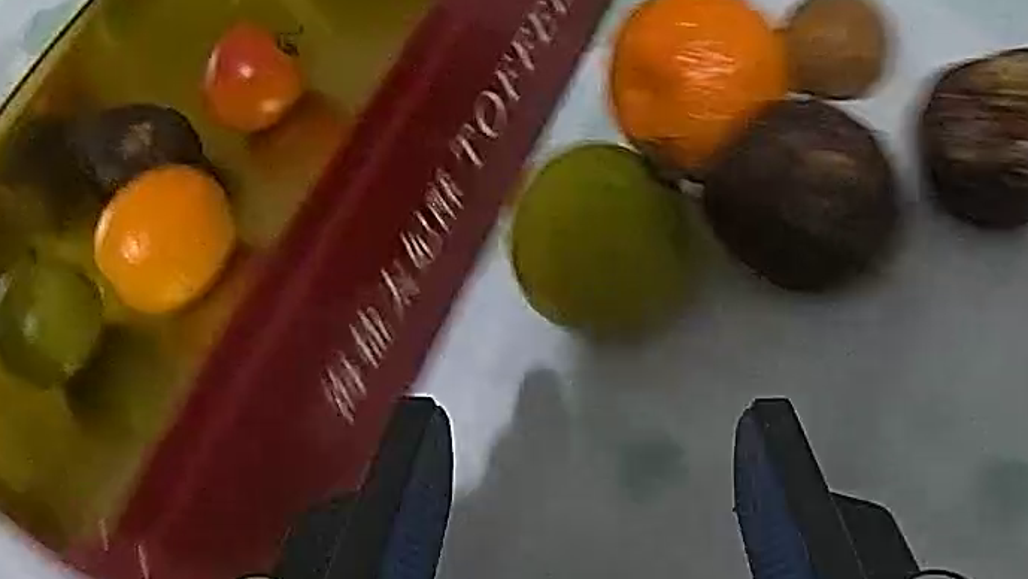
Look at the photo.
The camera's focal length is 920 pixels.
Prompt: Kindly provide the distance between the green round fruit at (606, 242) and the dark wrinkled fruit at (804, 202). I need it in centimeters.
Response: about 3.6 cm

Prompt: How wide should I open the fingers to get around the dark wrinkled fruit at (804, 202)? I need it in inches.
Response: about 1.3 in

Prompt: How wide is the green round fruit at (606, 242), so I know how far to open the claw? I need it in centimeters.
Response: about 3.4 cm

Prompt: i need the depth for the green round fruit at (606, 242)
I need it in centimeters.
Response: about 16.0 cm

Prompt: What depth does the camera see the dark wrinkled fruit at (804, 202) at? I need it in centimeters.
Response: about 15.9 cm

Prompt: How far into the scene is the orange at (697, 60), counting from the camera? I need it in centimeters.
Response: about 17.7 cm

